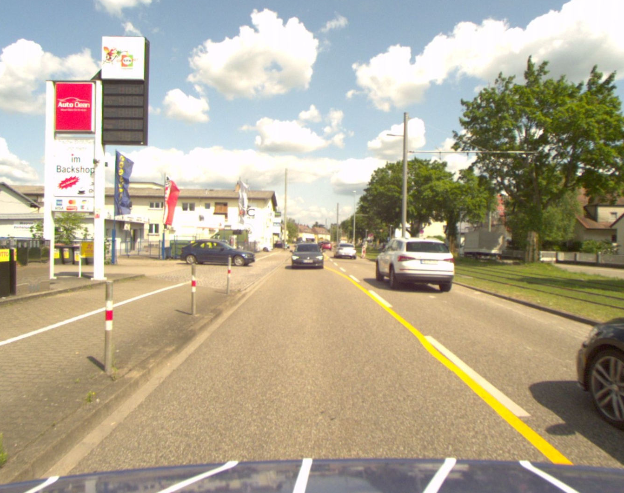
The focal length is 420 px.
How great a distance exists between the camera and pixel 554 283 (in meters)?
18.3

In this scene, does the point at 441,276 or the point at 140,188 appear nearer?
the point at 441,276

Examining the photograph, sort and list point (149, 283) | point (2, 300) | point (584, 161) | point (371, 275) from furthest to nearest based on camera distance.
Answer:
point (584, 161)
point (371, 275)
point (149, 283)
point (2, 300)

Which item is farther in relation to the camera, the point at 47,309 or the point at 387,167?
the point at 387,167

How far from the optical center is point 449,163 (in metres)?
60.4

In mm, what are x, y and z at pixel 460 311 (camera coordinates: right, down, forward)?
(3474, 1522, 9932)

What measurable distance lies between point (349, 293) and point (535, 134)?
30.2 metres

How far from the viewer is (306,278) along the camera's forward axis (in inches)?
705

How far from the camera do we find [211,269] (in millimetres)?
21671

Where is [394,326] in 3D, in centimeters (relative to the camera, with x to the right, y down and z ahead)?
(153, 149, 789)

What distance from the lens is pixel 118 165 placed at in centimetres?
2176

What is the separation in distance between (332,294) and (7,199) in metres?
50.8

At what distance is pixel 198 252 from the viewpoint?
928 inches

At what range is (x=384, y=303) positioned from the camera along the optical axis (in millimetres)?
10796

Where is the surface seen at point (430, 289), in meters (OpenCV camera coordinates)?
(3.16, 1.17, 11.35)

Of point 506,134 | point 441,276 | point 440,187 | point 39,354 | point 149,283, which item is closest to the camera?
point 39,354

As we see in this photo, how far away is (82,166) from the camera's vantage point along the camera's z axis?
1266 cm

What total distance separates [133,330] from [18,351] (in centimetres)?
169

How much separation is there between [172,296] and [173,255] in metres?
20.2

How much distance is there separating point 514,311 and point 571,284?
10.2 m

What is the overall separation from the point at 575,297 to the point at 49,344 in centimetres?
1437

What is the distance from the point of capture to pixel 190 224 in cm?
5811
